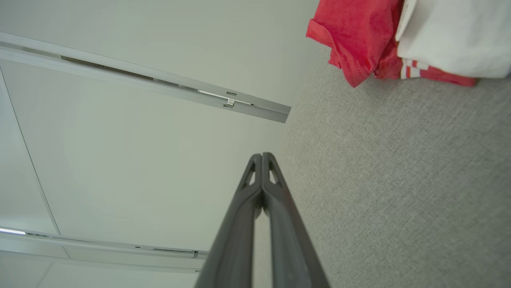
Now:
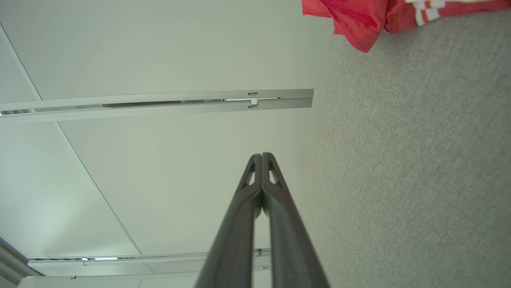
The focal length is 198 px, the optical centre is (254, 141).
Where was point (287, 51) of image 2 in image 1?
[273, 65]
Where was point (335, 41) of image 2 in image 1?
[323, 69]
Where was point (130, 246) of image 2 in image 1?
[48, 223]
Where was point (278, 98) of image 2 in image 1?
[253, 105]
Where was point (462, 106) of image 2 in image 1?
[420, 153]
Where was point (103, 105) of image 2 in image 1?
[62, 57]
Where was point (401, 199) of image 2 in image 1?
[352, 222]
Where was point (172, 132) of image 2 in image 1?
[134, 109]
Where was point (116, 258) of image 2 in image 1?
[24, 233]
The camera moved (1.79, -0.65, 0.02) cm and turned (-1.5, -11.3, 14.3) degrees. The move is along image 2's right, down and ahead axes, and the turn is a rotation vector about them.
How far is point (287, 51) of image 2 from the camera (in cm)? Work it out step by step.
Same point in image 1: (273, 65)
Lens distortion: small
Without the rotation = (273, 65) rotated by (1.5, 11.3, -14.3) degrees = (292, 49)
Shift in x = 292 - 287 = 5 px, too small to triangulate
Depth ~ 64.3 cm
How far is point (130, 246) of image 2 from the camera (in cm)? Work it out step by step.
Same point in image 1: (48, 223)
Lens distortion: too large to triangulate
Depth ~ 119.6 cm
